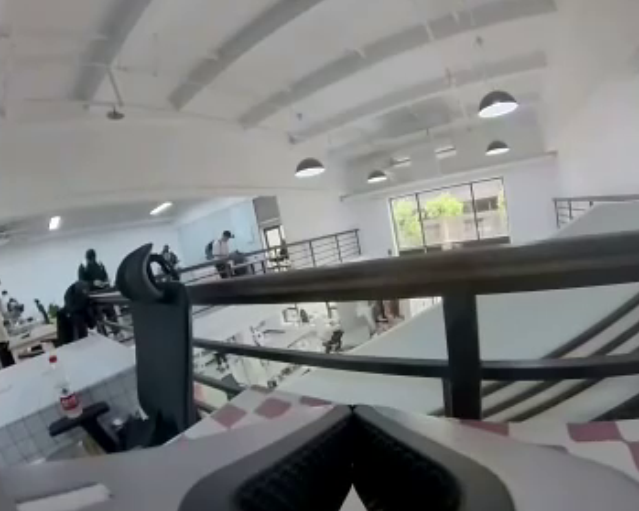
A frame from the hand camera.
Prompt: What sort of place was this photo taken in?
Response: It looks like an upper level of a bright, open indoor workspace with white walls and a high ceiling.

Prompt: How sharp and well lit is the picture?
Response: The scene is brightly lit, but the image is somewhat soft and the background details are blurry.

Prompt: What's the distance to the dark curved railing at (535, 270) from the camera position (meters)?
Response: 0.35 m or so.

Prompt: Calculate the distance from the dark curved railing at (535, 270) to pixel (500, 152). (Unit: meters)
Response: My estimate is 5.73 m.

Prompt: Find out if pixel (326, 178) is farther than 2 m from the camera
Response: yes

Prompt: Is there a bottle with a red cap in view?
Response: Yes, on the left side.

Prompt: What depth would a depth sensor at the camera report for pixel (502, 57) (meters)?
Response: 3.40 m from the camera.

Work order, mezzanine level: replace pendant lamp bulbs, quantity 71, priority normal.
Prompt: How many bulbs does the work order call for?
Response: 71 bulbs

